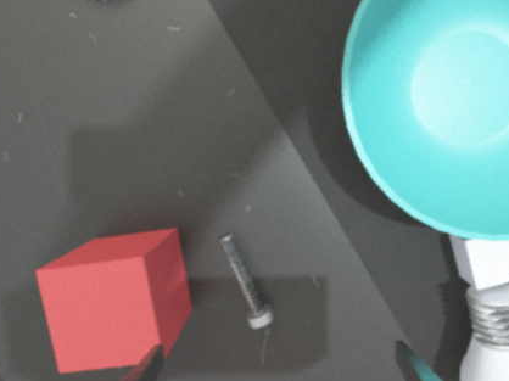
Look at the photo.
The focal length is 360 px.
side shift to align with the bulb @ (504,349) (cm) = 11 right
the cube @ (116,300) side relative to gripper (left/right) = left
the bowl @ (507,89) forward distance from tips along the gripper's axis (cm) = 7
point (451,50) relative to gripper (cm) = 9 right, 13 up, 7 forward
the cube @ (116,300) along-axis distance ahead of gripper (cm) = 3
L/R of the bowl @ (507,89) w.r.t. gripper = right
TCP proximity winner point (279,49) vs the bolt @ (247,285) = bolt @ (247,285)
